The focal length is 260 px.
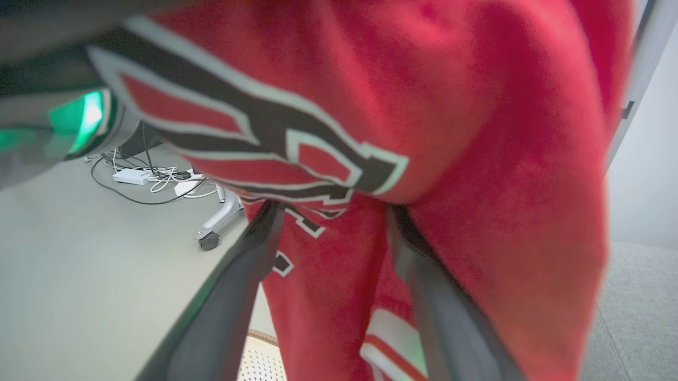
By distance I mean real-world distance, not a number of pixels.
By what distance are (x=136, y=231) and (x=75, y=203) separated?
0.507 metres

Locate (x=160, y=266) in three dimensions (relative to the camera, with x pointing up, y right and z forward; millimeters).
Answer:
(-244, -553, 803)

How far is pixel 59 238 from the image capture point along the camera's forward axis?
0.934 m

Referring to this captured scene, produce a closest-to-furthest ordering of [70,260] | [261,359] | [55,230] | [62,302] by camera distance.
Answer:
[261,359] < [62,302] < [70,260] < [55,230]

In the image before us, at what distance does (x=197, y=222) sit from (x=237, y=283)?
107.1cm

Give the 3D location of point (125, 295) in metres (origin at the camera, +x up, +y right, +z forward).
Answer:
(-0.301, -0.596, 0.709)

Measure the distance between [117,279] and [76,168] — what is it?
1238mm

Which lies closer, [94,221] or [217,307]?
[217,307]

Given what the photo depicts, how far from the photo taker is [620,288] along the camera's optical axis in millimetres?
283

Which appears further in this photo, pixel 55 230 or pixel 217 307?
pixel 55 230

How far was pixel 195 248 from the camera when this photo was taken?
2.862 ft

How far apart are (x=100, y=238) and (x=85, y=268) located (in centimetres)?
16.2

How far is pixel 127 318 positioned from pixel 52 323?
20.5 cm

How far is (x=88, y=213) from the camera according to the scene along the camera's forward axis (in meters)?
1.080

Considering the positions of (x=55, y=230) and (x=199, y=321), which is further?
(x=55, y=230)

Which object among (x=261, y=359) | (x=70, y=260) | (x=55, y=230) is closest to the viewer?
(x=261, y=359)

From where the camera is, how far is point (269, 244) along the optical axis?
85 mm

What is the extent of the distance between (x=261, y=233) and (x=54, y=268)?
117.7cm

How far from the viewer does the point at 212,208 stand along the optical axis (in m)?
1.084

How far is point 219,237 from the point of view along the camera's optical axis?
903 millimetres

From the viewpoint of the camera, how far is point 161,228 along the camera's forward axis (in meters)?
0.972

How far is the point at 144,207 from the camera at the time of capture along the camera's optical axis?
110.8 centimetres

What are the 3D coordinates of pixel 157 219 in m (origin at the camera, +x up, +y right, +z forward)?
(-0.123, -0.715, 1.022)
